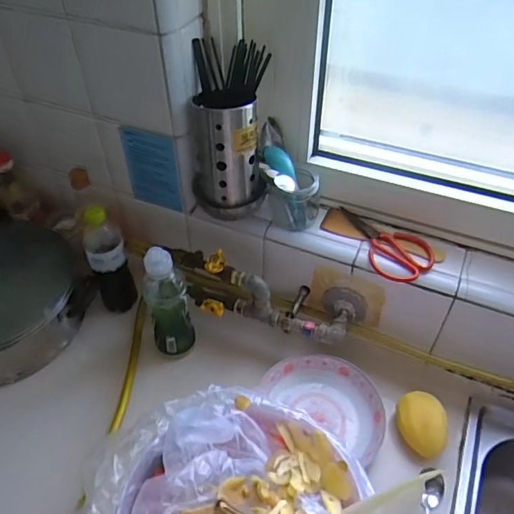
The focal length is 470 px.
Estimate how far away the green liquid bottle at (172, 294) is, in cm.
76.9
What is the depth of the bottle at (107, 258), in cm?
83.9
